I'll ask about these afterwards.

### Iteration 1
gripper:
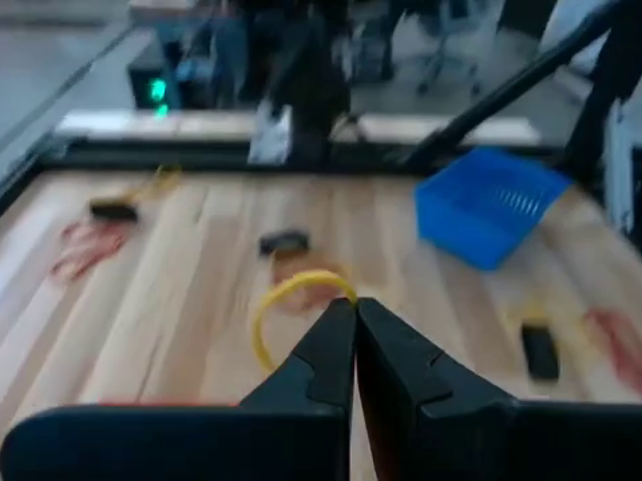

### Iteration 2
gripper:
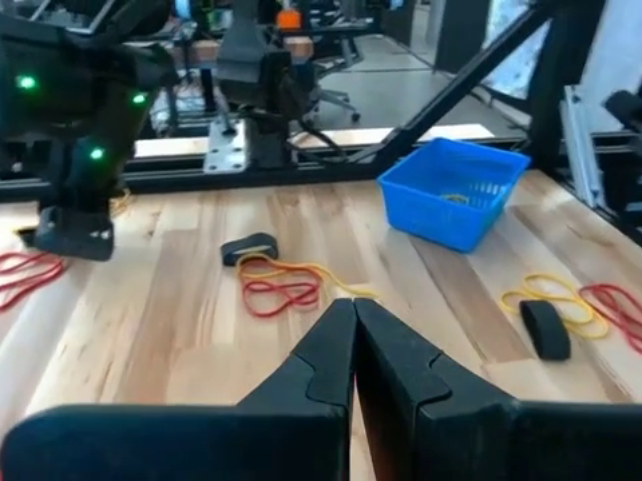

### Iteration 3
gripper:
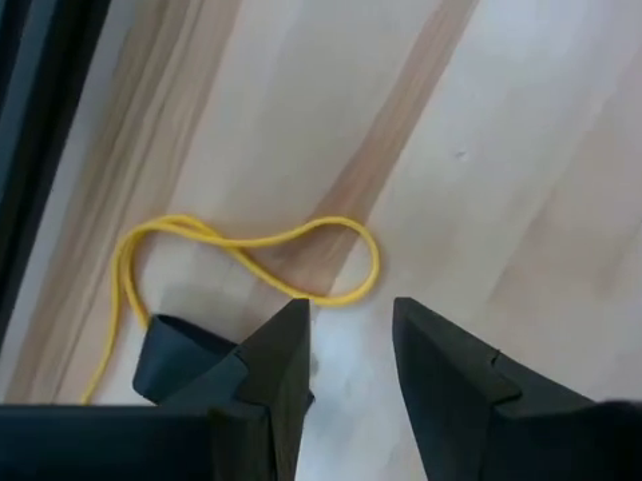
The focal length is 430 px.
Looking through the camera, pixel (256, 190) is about 13.2 cm away.
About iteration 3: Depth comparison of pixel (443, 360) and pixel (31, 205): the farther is pixel (31, 205).
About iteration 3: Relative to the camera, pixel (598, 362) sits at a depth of 13.3 cm.
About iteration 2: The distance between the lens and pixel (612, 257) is 42.1 cm.
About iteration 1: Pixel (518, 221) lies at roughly 51.7 cm from the camera.
